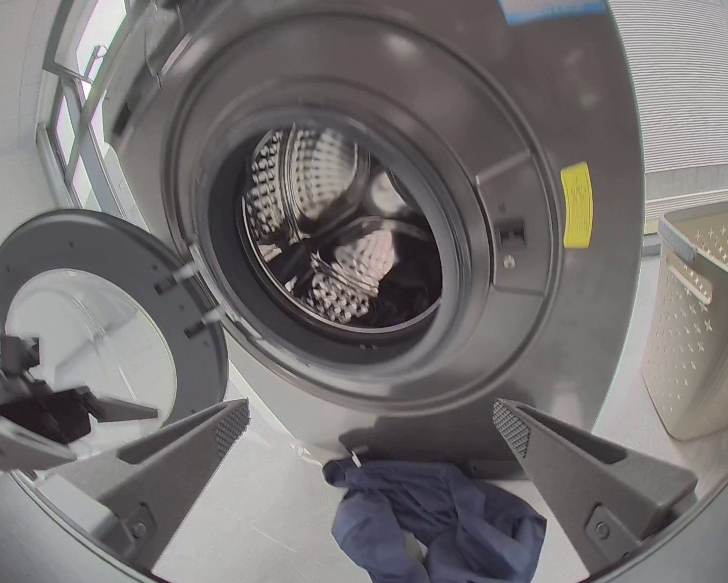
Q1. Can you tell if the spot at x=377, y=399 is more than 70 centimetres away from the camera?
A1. no

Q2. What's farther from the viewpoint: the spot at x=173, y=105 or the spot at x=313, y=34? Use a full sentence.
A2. For the spot at x=173, y=105 versus the spot at x=313, y=34, the deeper object is the spot at x=173, y=105.

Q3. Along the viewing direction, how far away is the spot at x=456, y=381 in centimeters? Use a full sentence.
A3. The z-distance from the camera to the spot at x=456, y=381 is 27.1 centimetres.

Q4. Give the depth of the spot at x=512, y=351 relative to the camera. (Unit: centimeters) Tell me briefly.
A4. The depth at the spot at x=512, y=351 is 21.7 centimetres.

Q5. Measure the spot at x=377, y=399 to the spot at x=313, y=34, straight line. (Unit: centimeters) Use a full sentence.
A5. The straight-line distance between the spot at x=377, y=399 and the spot at x=313, y=34 is 40.2 centimetres.

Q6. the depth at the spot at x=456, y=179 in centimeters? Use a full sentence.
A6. From the viewpoint of this photo, the spot at x=456, y=179 is 15.9 centimetres away.

